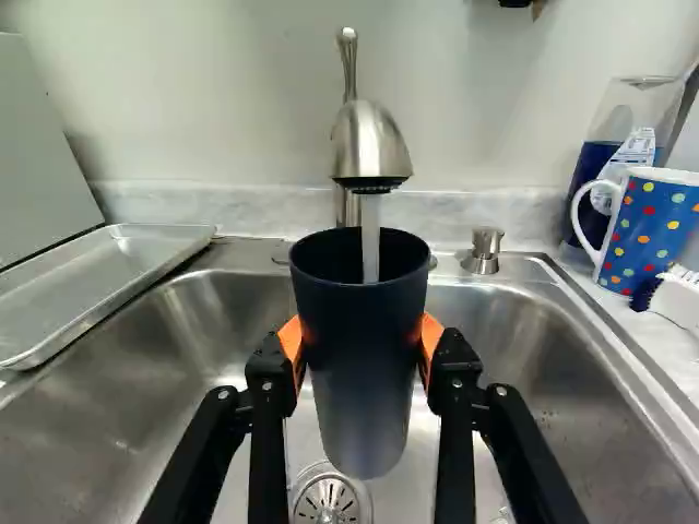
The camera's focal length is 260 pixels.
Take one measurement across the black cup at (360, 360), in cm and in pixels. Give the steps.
Actual size ≈ 16.1 cm
Edge pixels: (360, 240), (360, 477)
Size in pixels = 477 − 240 = 237 px
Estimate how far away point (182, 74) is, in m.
0.40
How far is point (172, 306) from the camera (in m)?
0.38
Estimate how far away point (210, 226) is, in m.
0.49
